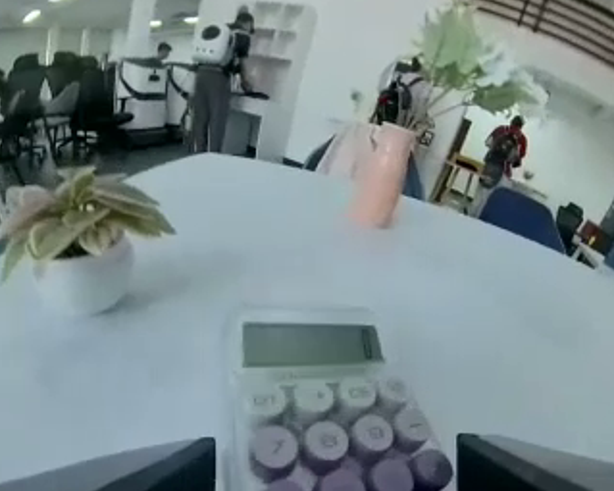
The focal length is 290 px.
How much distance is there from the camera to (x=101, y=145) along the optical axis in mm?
3193

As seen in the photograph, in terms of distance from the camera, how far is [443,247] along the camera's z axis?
1.315ft

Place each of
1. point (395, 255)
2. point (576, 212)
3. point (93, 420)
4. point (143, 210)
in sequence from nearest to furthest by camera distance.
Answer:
1. point (93, 420)
2. point (143, 210)
3. point (395, 255)
4. point (576, 212)

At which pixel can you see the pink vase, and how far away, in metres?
(382, 176), 0.356 metres

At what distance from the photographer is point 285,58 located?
318.7cm

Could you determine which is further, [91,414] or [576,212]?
[576,212]

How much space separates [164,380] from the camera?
138 millimetres

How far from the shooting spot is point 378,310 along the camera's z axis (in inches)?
9.16

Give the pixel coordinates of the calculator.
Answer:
(328, 478)

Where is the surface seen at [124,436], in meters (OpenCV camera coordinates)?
(-0.089, 0.085, 0.108)

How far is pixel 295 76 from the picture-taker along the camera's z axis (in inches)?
129.24

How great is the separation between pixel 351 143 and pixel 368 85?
2430mm

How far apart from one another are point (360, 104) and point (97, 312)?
338.0 centimetres

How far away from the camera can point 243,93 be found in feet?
10.795

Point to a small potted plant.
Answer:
(81, 239)

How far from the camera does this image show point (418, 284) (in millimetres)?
286

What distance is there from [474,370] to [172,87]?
4.553 m

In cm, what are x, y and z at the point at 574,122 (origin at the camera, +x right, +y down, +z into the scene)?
(433.7, -231.2, 367.2)

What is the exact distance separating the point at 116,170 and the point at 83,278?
3.122m

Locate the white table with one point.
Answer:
[6,393]

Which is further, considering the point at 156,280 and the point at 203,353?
the point at 156,280
